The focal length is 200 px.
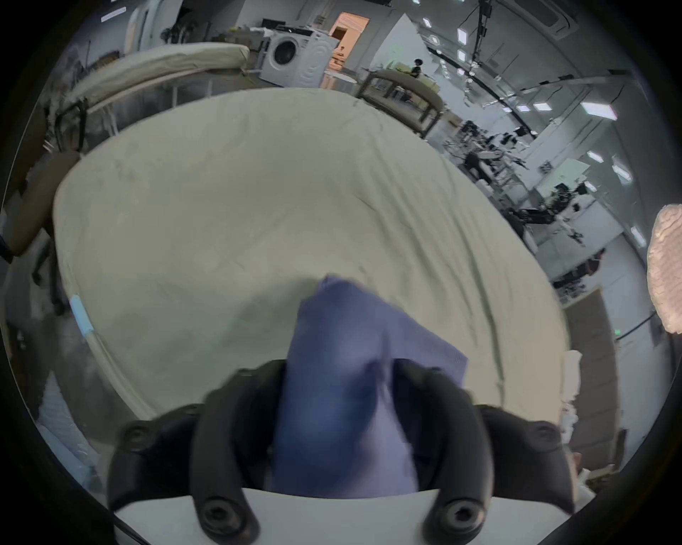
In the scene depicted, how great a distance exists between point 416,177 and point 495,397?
501 millimetres

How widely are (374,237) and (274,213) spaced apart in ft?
0.453

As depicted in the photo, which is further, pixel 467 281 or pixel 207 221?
pixel 467 281

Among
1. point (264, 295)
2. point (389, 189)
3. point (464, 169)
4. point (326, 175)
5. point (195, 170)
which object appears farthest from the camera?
point (464, 169)

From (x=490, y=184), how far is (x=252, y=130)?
4159mm

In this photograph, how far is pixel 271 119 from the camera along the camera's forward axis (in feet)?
1.096

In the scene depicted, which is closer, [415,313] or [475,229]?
[415,313]

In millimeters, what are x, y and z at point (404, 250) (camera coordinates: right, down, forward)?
(93, -33, 288)

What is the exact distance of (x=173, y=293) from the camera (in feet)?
0.458

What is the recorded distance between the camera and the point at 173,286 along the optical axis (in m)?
0.143

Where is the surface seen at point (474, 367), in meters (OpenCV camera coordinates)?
(0.201, 0.144, 0.241)

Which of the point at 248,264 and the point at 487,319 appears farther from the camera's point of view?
the point at 487,319

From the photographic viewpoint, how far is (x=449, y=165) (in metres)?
0.702

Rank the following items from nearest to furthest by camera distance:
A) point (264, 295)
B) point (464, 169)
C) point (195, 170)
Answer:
point (264, 295)
point (195, 170)
point (464, 169)

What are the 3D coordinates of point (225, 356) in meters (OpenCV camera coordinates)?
(-0.095, 0.068, 0.138)

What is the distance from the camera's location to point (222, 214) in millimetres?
196

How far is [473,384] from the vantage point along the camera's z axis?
227 mm

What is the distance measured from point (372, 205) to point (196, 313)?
280 millimetres

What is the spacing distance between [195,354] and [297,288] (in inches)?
4.45

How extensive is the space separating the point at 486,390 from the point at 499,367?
66mm

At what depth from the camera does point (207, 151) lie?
23.0cm

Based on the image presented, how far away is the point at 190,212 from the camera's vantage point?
180 millimetres

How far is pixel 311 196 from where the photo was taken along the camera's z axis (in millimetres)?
265
